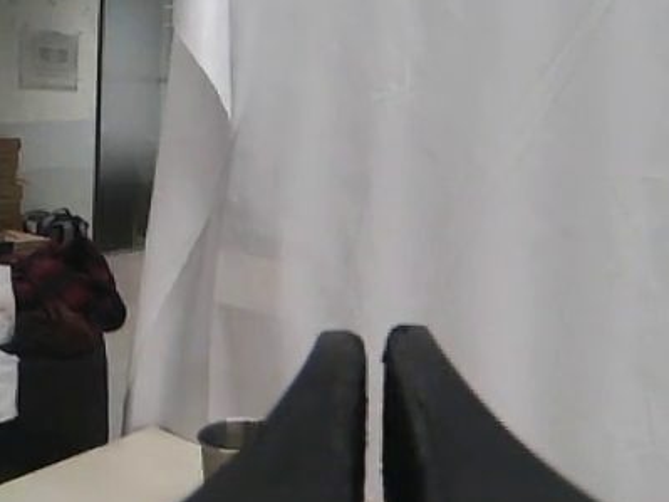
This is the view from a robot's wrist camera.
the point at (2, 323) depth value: 118.5 cm.
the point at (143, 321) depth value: 115.4 cm.
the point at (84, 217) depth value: 514.7 cm.
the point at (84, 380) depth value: 121.2 cm.
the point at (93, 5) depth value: 506.8 cm.
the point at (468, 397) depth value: 9.3 cm.
